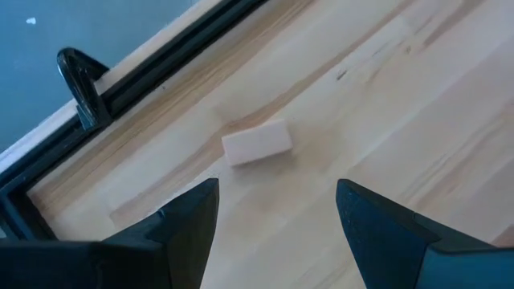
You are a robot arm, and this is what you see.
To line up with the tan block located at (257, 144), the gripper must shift left.
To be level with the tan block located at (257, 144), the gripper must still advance 5 inches.
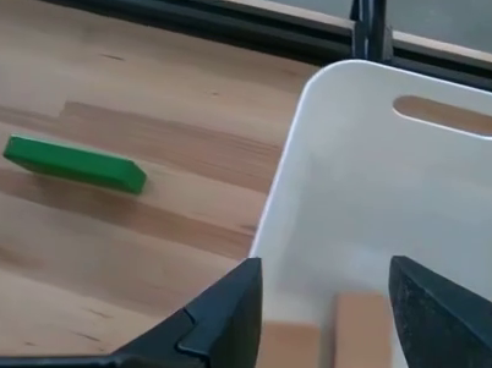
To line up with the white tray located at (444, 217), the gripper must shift right.
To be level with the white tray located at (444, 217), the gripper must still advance 5 inches.
